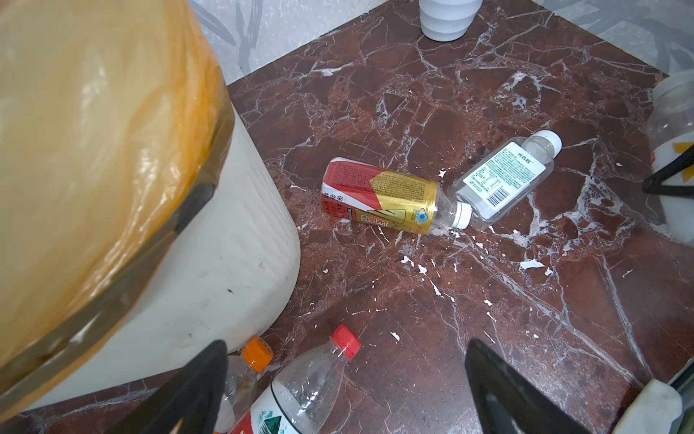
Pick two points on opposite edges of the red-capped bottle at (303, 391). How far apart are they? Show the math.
Actual size ≈ 6.2 cm
Edges: (279, 371), (329, 413)
Size in the image = sqrt((329 - 279)^2 + (413 - 371)^2) = 65 px
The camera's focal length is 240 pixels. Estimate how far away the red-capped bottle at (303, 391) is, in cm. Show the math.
Depth = focal length * actual size / size in the image = 240 * 6.2 / 65 = 22.9 cm
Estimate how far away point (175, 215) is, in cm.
10.0
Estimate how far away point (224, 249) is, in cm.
15.3
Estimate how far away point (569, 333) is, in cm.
27.2
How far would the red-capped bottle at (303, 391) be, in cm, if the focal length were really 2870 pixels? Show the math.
Depth = focal length * actual size / size in the image = 2870 * 6.2 / 65 = 273.8 cm
